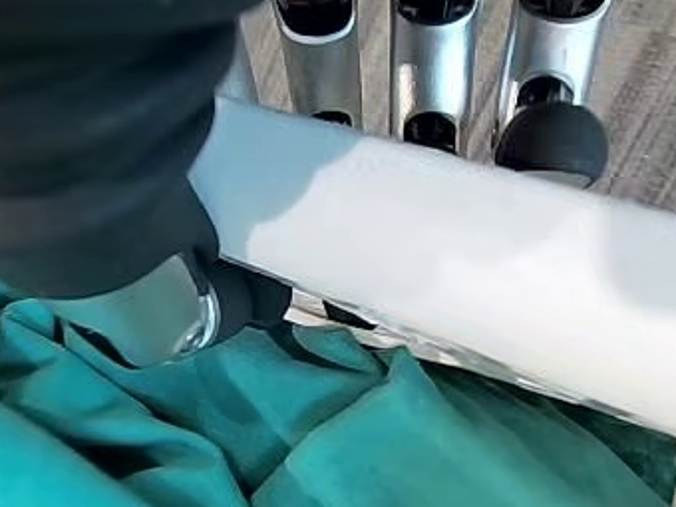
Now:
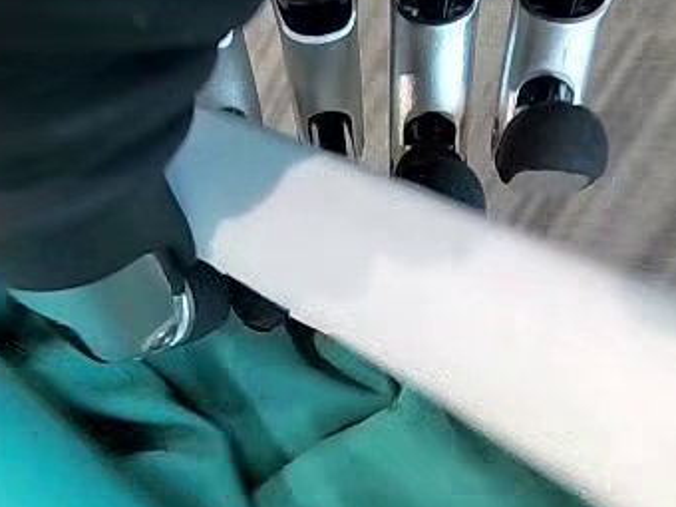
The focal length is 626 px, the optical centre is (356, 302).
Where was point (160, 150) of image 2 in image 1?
on the gripper
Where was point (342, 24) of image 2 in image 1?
on the gripper
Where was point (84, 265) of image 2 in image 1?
on the gripper
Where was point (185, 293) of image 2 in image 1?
on the gripper
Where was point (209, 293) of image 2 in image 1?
on the gripper
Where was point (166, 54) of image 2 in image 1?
on the gripper
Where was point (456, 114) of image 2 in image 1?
on the gripper
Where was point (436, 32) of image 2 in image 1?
on the gripper
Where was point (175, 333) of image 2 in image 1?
on the gripper
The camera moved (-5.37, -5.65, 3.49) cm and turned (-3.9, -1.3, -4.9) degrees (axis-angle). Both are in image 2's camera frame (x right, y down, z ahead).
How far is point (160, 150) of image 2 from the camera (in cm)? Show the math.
Match in image 1: it moves with the camera, so can't triangulate
Estimated depth ~ 6.5 cm
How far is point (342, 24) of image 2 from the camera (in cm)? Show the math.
Match in image 1: it moves with the camera, so can't triangulate
Estimated depth ~ 11.4 cm
